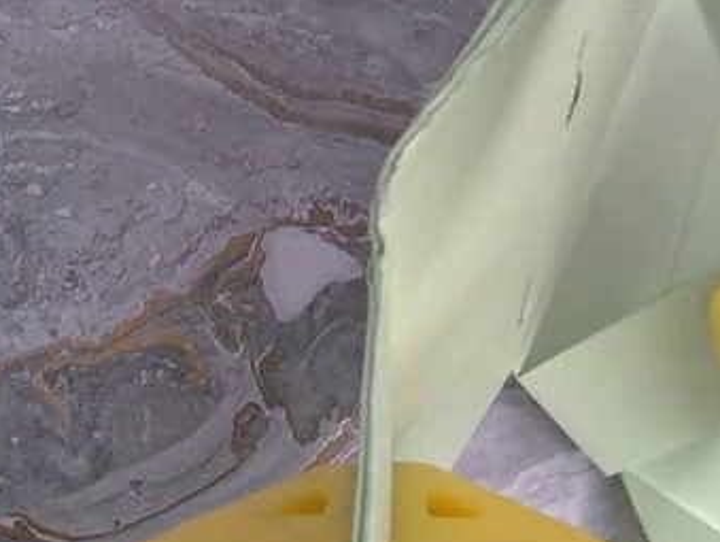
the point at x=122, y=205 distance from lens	16.2 centimeters.
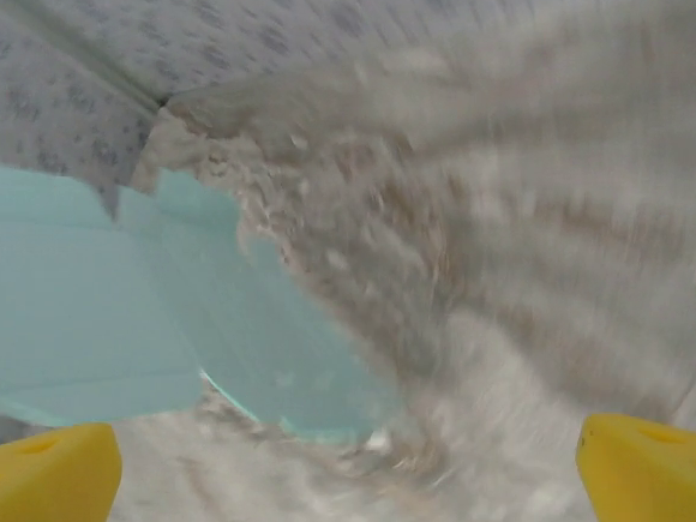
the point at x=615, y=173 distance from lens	37.1 centimeters.
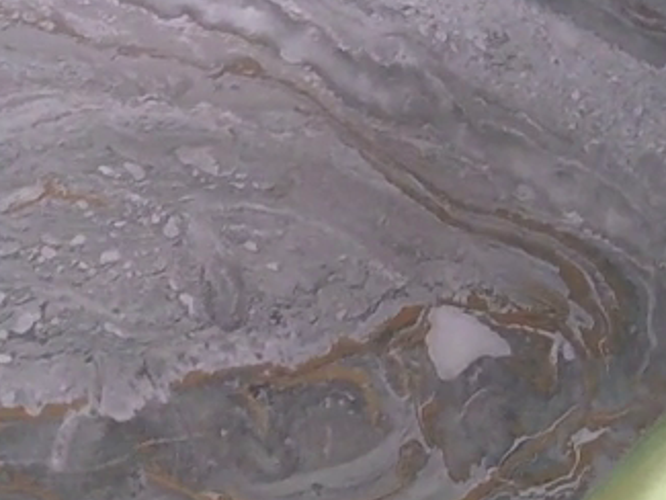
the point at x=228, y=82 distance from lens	21.1 centimeters.
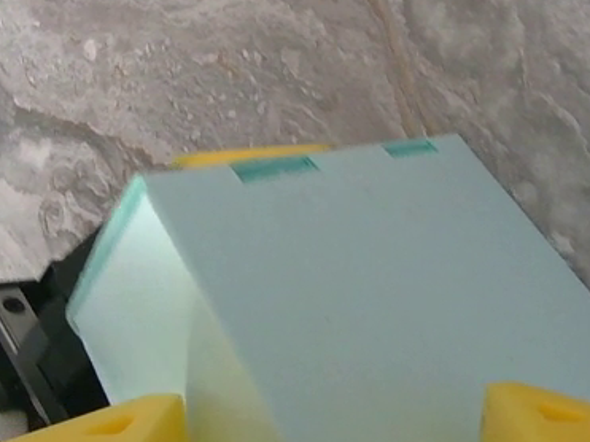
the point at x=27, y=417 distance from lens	15.7 centimeters.
